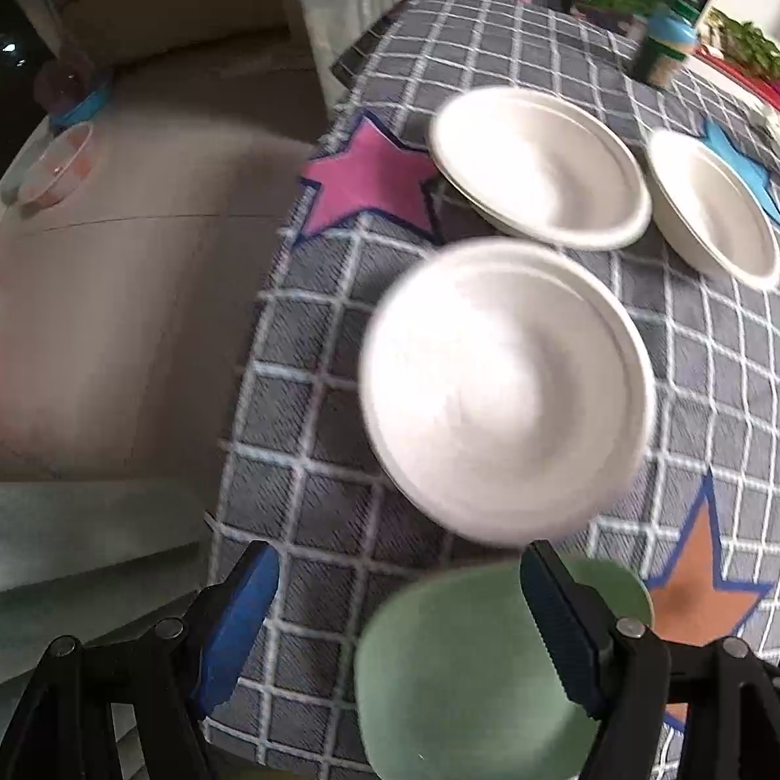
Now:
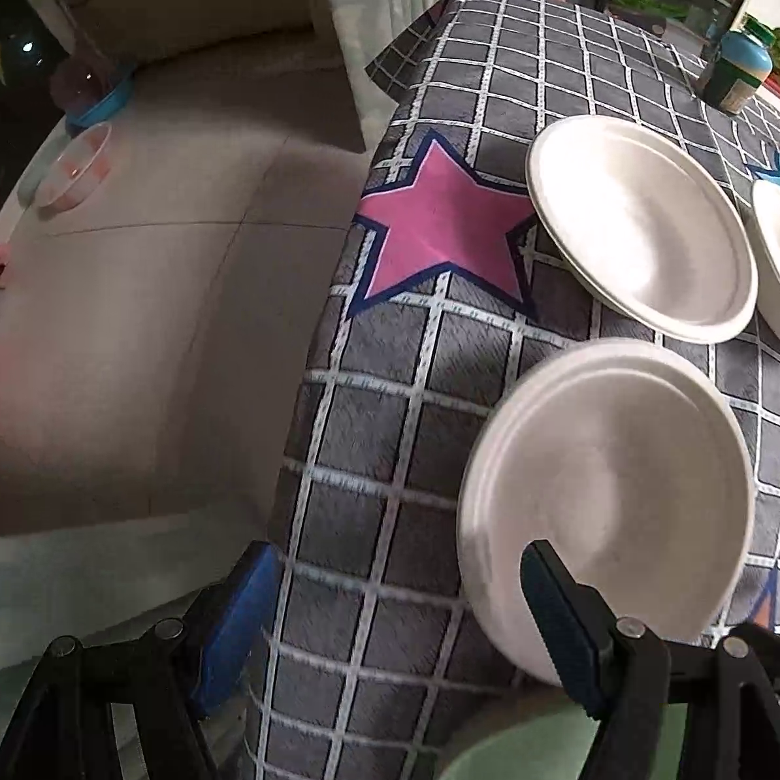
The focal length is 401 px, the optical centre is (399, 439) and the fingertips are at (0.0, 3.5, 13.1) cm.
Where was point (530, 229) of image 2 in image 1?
[441, 180]
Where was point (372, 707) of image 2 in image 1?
[305, 590]
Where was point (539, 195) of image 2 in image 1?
[436, 147]
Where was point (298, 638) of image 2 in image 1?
[238, 519]
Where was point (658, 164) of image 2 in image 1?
[558, 122]
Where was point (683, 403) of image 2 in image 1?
[573, 298]
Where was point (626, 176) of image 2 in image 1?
[531, 135]
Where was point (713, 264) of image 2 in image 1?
[609, 196]
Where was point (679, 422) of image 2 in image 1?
[574, 317]
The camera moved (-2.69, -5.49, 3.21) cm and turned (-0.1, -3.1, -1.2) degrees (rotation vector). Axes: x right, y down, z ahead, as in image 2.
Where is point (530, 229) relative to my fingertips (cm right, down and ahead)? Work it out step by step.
Same point in image 1: (441, 180)
Lens distortion: too large to triangulate
Depth ≈ 18.2 cm
Right of the camera ≈ 6.9 cm
Down from the camera ≈ -11.1 cm
Offset = (right, down, depth) - fingertips = (6.9, -11.1, 18.2) - (0.0, 3.5, 13.1) = (6.9, -14.6, 5.1) cm
Between the fingers? no
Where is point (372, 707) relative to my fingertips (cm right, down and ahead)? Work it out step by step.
Same point in image 1: (305, 590)
Lens distortion: too large to triangulate
Depth ≈ 16.7 cm
Right of the camera ≈ -1.3 cm
Down from the camera ≈ 13.4 cm
Offset = (right, down, depth) - fingertips = (-1.3, 13.4, 16.7) - (0.0, 3.5, 13.1) = (-1.3, 9.9, 3.6) cm
Between the fingers? no
